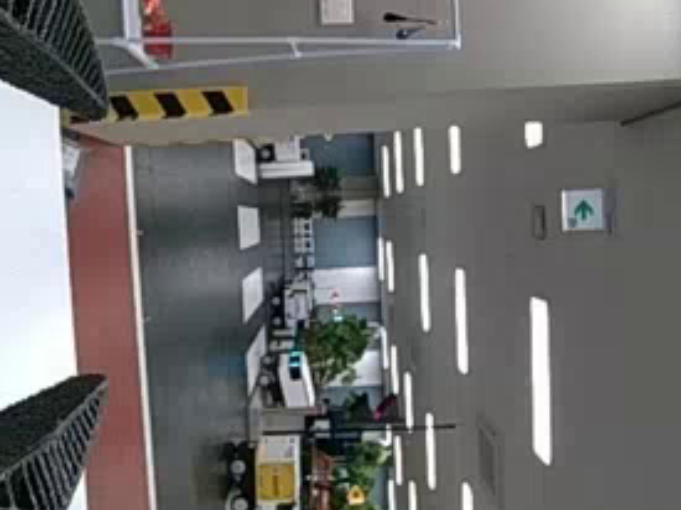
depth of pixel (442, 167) 733.1 centimeters
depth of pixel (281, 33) 204.0 centimeters
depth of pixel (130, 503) 284.2 centimeters
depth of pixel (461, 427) 693.5 centimeters
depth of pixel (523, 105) 237.9 centimeters
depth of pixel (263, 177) 925.0 centimeters
